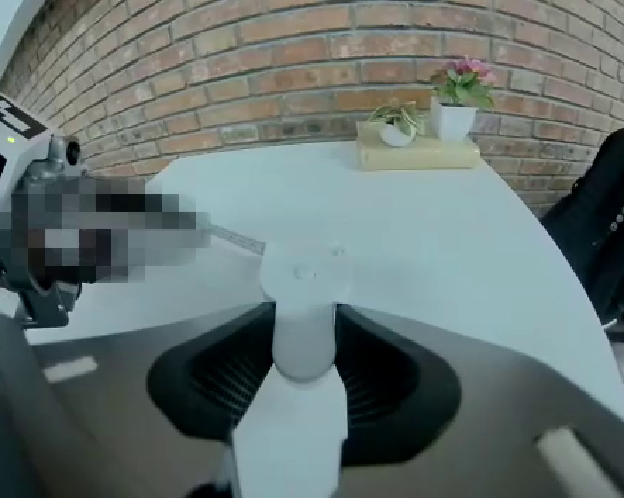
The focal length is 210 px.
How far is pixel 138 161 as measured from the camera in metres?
0.565

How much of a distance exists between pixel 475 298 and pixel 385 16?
0.492 metres

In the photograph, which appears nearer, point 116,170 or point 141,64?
point 141,64

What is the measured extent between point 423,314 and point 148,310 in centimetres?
31.6

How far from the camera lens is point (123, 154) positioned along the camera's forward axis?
54.7 cm

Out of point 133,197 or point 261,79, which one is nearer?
point 133,197

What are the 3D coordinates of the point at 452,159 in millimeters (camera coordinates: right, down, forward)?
(254, -149, 317)

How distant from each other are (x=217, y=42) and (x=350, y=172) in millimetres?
413

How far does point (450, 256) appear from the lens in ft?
0.752

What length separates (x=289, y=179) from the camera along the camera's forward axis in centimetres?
37.9

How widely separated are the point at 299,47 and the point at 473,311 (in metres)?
0.521

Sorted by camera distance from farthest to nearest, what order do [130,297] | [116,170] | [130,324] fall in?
[116,170] → [130,297] → [130,324]

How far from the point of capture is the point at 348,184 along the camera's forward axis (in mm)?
343

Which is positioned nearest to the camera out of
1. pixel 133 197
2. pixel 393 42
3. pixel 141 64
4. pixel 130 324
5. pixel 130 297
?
pixel 133 197

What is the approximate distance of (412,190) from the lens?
0.310m

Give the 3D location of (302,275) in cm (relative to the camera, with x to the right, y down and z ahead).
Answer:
(-0.6, 1.5, 12.7)

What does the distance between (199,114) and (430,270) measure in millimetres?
600

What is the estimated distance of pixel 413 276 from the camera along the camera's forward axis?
0.224 metres

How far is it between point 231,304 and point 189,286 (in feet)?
0.230

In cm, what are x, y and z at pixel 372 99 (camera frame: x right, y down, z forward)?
(13.5, -32.0, 38.0)

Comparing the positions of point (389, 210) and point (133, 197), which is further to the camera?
point (389, 210)

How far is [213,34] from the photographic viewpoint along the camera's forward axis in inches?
11.31

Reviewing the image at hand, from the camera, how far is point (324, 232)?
0.932 feet
